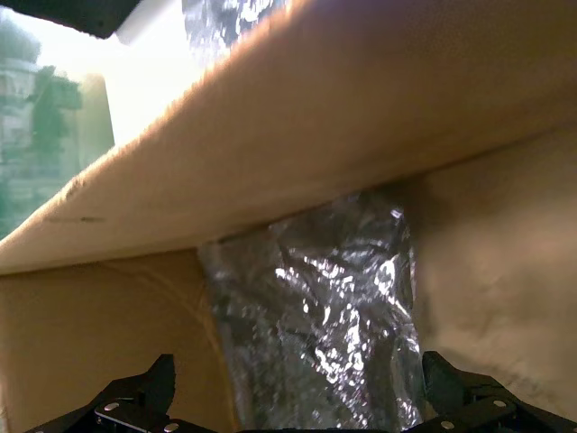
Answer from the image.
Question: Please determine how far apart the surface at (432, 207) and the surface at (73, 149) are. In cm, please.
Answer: 39.8 cm

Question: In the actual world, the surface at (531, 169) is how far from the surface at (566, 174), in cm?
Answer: 1.3 cm

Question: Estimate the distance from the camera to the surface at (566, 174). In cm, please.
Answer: 15.0 cm

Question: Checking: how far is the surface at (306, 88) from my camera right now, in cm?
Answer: 6.2 cm

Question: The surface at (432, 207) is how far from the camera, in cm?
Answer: 18.6 cm

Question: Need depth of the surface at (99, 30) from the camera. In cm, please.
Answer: 40.1 cm

